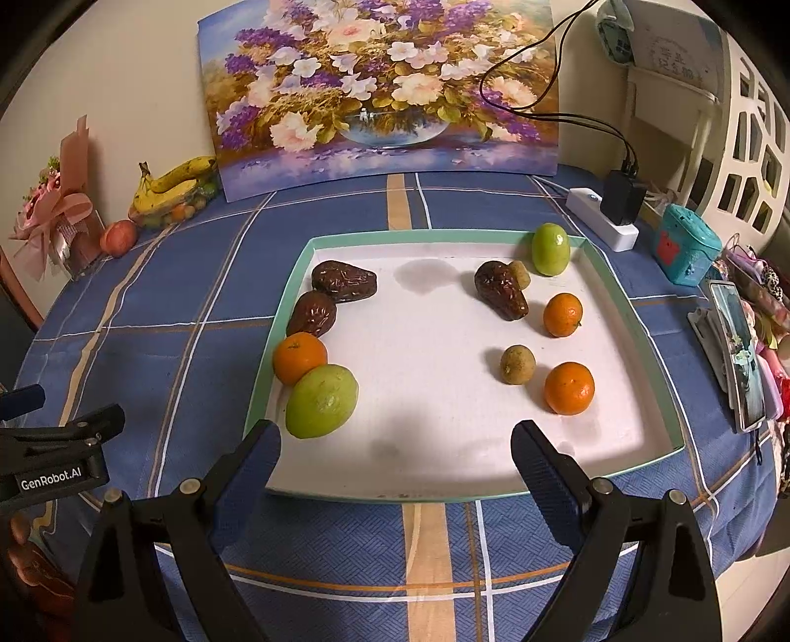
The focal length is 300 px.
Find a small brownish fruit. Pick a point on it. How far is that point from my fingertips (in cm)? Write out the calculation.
Where the fingertips would meet: at (396, 421), depth ≈ 12.9 cm
Small brownish fruit: at (517, 364), depth ≈ 18.6 cm
Forward = object depth - fingertip depth = 18.6 - 12.9 = 5.7 cm
Right of the fingertips ≈ 8.0 cm
Down from the fingertips ≈ -1.9 cm
Total distance = sqrt(forward^2 + right^2 + down^2) = sqrt(5.7^2 + 8.0^2 + (-1.9)^2) = 10.0 cm
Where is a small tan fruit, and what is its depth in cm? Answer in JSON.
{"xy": [521, 273], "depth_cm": 24.4}
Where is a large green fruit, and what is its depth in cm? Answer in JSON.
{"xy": [322, 401], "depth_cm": 17.1}
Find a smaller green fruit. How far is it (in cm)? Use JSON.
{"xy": [551, 248], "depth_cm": 23.9}
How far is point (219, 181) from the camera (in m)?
0.48
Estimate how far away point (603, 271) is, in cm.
23.8
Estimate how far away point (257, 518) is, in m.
0.15
